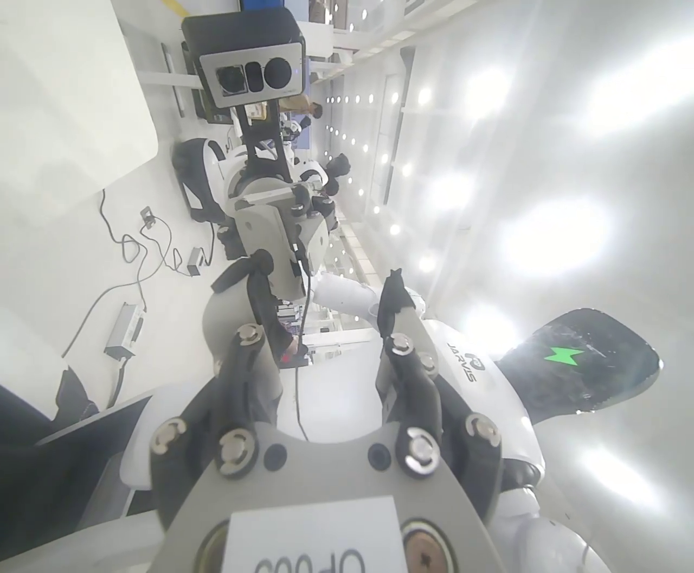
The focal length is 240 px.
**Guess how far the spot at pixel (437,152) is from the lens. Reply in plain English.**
The distance from the camera to the spot at pixel (437,152) is 4.63 m.

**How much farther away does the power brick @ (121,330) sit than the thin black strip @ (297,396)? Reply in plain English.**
Taking the thin black strip @ (297,396) as the reference, the power brick @ (121,330) is farther away by 0.84 m.

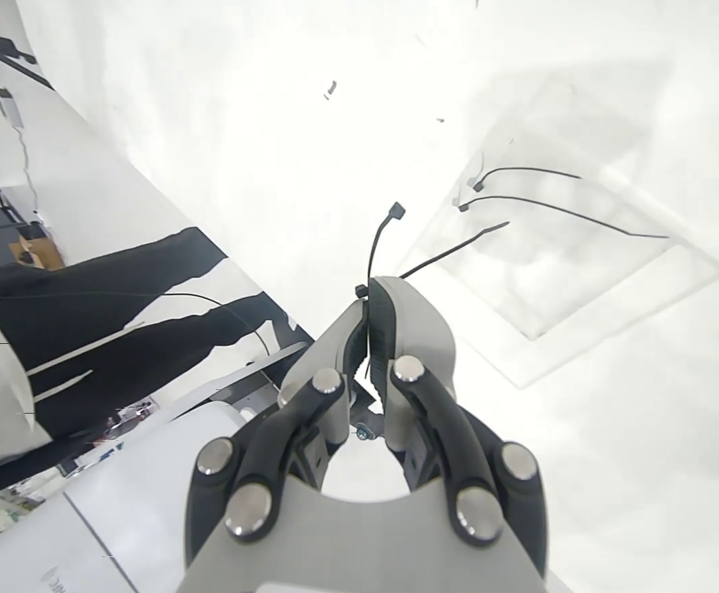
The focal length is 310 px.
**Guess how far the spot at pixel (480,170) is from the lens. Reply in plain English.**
The distance from the camera to the spot at pixel (480,170) is 0.16 m.

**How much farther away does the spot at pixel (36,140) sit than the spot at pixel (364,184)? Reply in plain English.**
Taking the spot at pixel (364,184) as the reference, the spot at pixel (36,140) is farther away by 2.20 m.

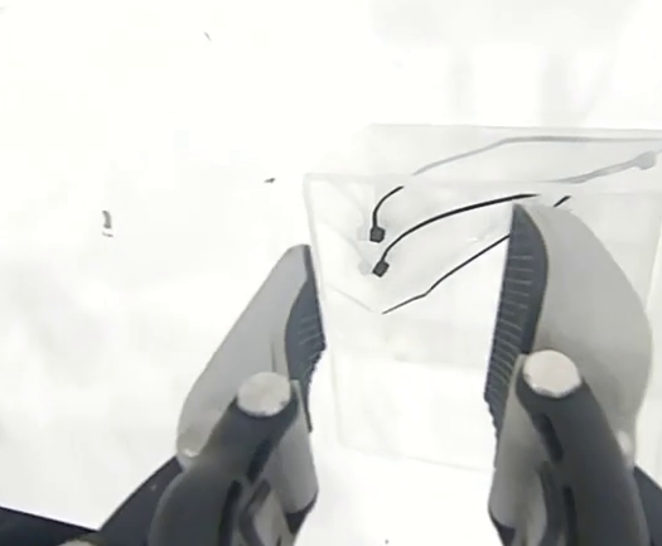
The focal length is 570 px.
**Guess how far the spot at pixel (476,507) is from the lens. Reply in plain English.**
The distance from the camera to the spot at pixel (476,507) is 0.23 m.

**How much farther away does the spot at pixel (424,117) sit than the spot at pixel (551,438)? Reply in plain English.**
Taking the spot at pixel (551,438) as the reference, the spot at pixel (424,117) is farther away by 0.08 m.

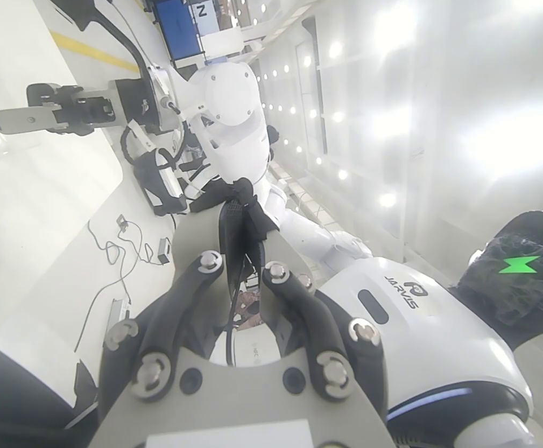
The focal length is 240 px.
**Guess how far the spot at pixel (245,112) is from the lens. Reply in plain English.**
The distance from the camera to the spot at pixel (245,112) is 0.31 m.

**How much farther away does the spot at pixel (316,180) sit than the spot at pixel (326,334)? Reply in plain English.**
Taking the spot at pixel (326,334) as the reference, the spot at pixel (316,180) is farther away by 6.84 m.

